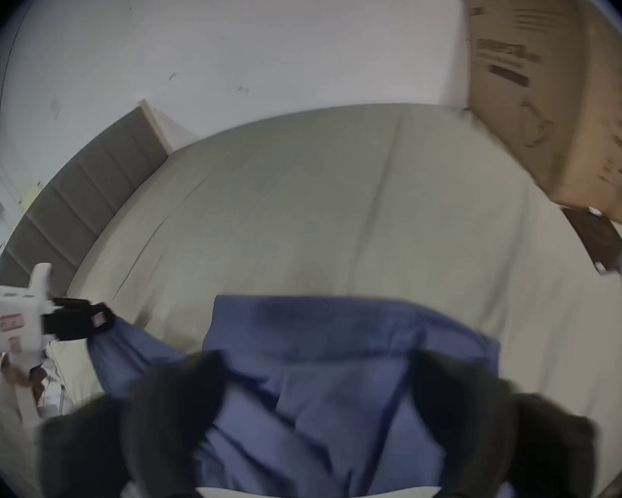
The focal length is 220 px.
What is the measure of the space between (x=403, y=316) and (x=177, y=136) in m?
1.335

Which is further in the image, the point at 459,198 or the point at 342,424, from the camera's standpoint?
the point at 459,198

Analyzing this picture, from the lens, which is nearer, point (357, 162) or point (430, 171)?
point (430, 171)

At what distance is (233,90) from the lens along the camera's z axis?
76.2 cm

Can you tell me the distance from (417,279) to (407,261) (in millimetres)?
29

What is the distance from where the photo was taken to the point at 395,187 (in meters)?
0.355

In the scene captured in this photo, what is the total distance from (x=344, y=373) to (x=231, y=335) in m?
0.146

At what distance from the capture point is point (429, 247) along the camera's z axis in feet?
0.869

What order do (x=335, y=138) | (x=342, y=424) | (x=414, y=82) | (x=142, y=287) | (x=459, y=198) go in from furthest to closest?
(x=414, y=82), (x=335, y=138), (x=142, y=287), (x=459, y=198), (x=342, y=424)

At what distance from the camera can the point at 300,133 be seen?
0.608 metres

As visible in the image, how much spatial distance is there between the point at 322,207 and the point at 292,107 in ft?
2.316

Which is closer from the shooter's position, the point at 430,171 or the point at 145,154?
the point at 430,171

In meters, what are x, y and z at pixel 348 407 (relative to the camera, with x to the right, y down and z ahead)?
(0.034, 0.149, 0.167)

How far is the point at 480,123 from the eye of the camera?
0.500 metres

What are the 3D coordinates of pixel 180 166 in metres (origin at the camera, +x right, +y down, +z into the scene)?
(-0.538, -0.345, 0.755)

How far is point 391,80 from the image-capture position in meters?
0.640

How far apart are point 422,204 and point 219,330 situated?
353mm

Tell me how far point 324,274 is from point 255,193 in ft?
0.846

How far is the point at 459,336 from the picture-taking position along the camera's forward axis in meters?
0.181

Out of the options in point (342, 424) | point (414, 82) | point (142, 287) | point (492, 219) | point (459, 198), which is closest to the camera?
point (342, 424)

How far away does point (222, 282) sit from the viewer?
12.15 inches

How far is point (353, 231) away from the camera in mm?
311

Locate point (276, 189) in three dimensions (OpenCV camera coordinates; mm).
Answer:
(-71, -121, 429)
